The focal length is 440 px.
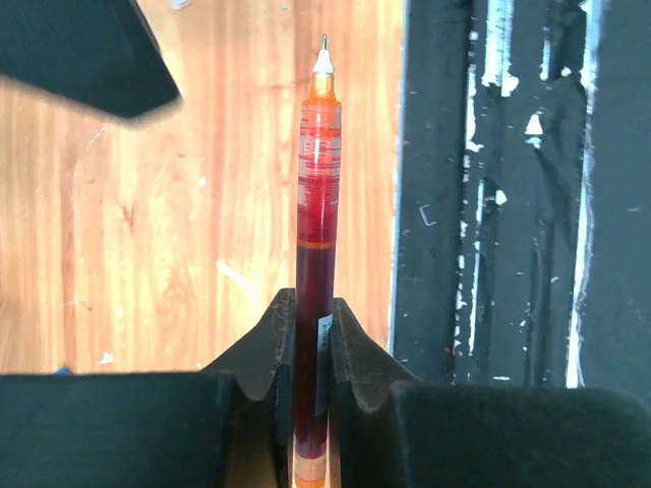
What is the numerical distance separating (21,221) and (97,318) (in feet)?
0.367

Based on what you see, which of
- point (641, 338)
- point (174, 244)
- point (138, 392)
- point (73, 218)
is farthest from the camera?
point (73, 218)

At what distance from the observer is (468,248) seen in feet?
0.848

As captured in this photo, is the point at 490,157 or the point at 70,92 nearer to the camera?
the point at 70,92

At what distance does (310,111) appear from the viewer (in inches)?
3.82

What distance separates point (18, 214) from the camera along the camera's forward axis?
0.368 meters

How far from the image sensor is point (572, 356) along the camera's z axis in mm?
242

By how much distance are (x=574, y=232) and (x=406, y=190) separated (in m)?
0.096

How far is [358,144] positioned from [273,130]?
5.9 centimetres

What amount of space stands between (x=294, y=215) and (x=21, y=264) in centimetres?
25.7

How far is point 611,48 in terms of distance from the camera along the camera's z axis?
0.229m

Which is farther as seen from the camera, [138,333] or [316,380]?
[138,333]

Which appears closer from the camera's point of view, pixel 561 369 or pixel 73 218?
pixel 561 369

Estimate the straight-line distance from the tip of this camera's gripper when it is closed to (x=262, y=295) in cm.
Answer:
15.8

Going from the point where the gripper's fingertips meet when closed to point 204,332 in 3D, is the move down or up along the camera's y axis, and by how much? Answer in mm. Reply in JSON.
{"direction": "down", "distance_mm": 45}

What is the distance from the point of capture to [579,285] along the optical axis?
0.240 m

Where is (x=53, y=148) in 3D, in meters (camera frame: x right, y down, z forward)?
(-0.222, -0.078, 0.351)

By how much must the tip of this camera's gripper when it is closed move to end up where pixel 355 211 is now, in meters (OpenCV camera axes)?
(0.022, -0.040, 0.129)

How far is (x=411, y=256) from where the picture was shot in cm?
27.4

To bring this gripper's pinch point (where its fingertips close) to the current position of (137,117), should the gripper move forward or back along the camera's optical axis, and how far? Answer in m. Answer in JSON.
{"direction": "back", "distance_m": 0.064}

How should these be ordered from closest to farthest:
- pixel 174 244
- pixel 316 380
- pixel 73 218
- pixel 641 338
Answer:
1. pixel 316 380
2. pixel 641 338
3. pixel 174 244
4. pixel 73 218

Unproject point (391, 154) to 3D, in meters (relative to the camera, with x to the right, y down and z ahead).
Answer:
(0.040, -0.055, 0.269)

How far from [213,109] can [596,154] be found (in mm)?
237

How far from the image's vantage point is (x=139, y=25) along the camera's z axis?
3.03 inches

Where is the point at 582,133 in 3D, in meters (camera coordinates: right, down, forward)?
(0.137, -0.059, 0.236)

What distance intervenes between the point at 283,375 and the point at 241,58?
268 millimetres

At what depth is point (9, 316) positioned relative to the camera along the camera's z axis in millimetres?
378
